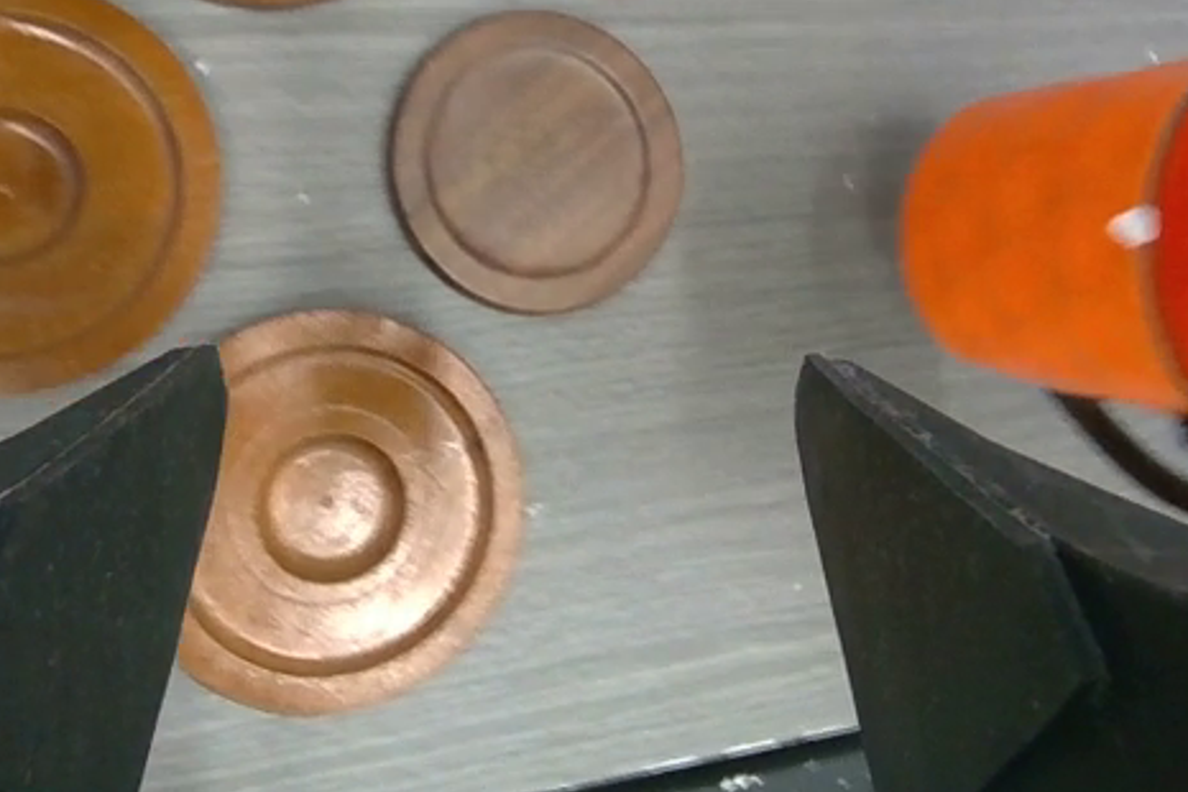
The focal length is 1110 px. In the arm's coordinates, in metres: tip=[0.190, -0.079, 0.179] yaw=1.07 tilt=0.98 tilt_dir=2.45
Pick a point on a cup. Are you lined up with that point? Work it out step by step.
Cup: pixel (1138, 208)
Where the gripper would land if it went straight down: (351, 350)
Gap right in the image ≈ 0.158 m
Gap up in the image ≈ 0.032 m
Image right, in the arm's axes = (cos(yaw), sin(yaw)) = (cos(1.07), sin(1.07)) = (0.480, 0.877)
Image up, in the arm's axes = (-sin(yaw), cos(yaw)) = (-0.877, 0.480)
Move = gap right × image right + gap up × image up = 0.158 × (0.480, 0.877) + 0.032 × (-0.877, 0.480) = (0.048, 0.154) m
Goal = tip + move = (0.190, -0.079) + (0.048, 0.154) = (0.238, 0.075) m
Distance to move = √(0.048² + 0.154²) = 0.161 m
Lined up (within 0.02 m)? 0.161 ≥ 0.02, so no
